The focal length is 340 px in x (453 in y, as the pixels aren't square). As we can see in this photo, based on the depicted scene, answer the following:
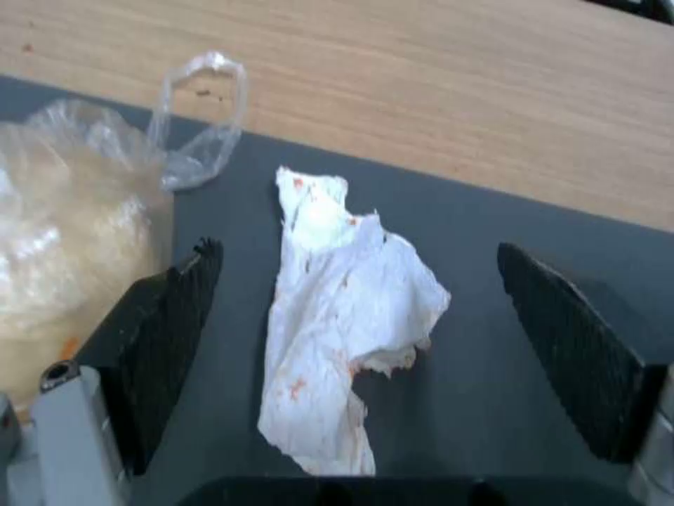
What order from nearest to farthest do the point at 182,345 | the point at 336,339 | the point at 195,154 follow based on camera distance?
the point at 182,345, the point at 336,339, the point at 195,154

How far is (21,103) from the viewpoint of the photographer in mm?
172

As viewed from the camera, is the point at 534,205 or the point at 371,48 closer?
the point at 534,205

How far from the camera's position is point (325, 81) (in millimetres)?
222

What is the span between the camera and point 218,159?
0.177 m

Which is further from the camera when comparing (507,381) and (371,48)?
(371,48)

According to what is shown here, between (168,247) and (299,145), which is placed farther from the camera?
(299,145)

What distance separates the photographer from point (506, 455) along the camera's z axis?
0.441 feet

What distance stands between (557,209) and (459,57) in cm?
11.7

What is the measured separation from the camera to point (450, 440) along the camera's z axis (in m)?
0.134

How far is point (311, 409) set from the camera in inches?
4.60

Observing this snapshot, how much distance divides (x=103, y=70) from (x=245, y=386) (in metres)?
0.165

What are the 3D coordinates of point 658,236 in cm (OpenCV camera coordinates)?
(19.6, -0.6, 20.7)

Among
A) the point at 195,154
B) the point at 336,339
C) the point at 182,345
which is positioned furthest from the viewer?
the point at 195,154

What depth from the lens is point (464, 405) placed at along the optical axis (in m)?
0.141

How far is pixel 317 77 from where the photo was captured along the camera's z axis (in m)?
0.223

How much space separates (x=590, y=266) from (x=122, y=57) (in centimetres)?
28.4

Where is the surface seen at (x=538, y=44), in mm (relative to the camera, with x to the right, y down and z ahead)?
(175, -134, 295)

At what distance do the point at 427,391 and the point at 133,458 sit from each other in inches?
4.16

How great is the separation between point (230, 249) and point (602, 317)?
0.135 metres

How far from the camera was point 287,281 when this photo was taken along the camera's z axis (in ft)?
0.474

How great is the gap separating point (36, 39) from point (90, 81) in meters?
0.042

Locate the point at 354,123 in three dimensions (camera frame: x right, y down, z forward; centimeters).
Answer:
(1.1, -5.8, 20.9)
